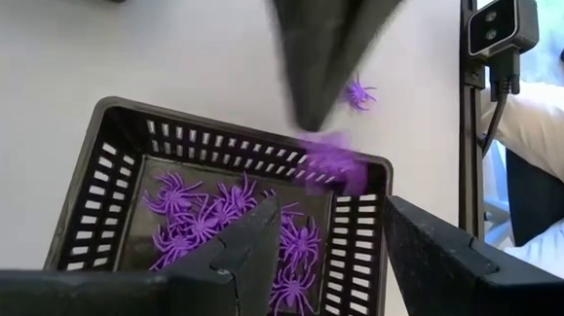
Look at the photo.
<question>From the camera, how far is point 325,154?</question>
<answer>About 18.3 cm</answer>
<question>how far the purple tray seen at 222,211 from point 468,258</question>
<answer>About 16.3 cm</answer>
<question>I want to know how far the purple tray seen at 222,211 is from the camera.</question>
<answer>About 20.5 cm</answer>
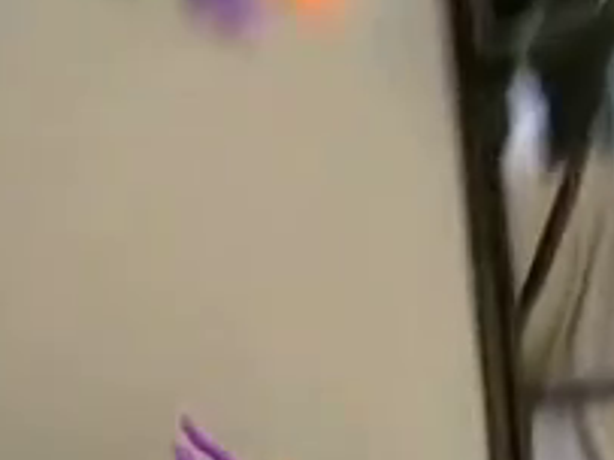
<question>From the camera, how far is point 434,198?</question>
<answer>About 32.0 cm</answer>
<question>how far point 521,310 from point 170,177</question>
<answer>About 14.2 cm</answer>
<question>I want to know how far point 521,310 is from the camera.</question>
<answer>About 33.4 cm</answer>
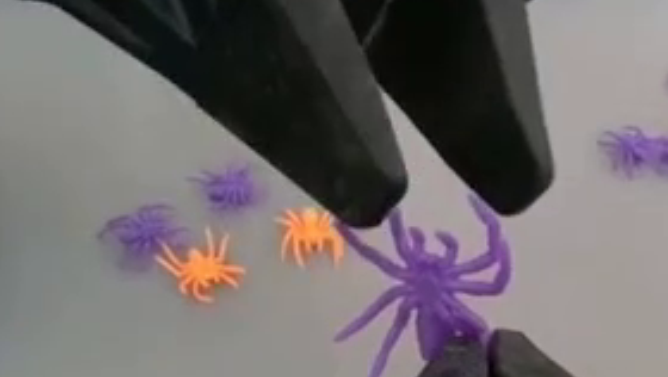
<question>From the camera, how far is point 351,344?</question>
<answer>About 27.4 cm</answer>
<question>how far point 127,132 from point 351,344</question>
<answer>About 13.8 cm</answer>
<question>I want to know how far point 127,132 is from the camera.</question>
<answer>About 34.0 cm</answer>
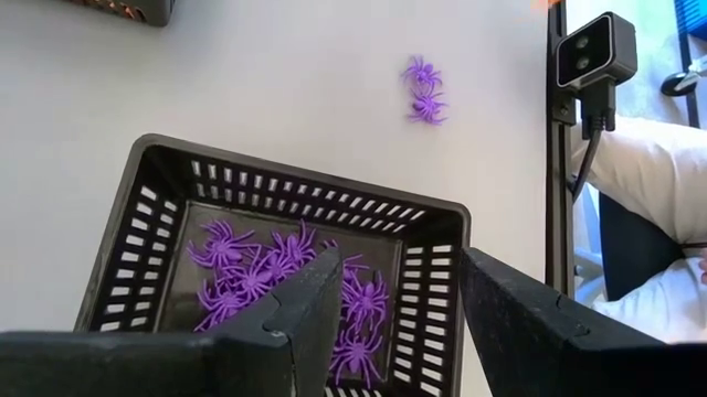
<question>From the camera, how far is point 493,132?</question>
<answer>About 28.6 cm</answer>
<question>how far point 493,132 from the purple tray seen at 156,188</question>
<answer>About 24.1 cm</answer>
<question>I want to know how far the purple tray seen at 156,188 is from the camera.</question>
<answer>About 16.2 cm</answer>
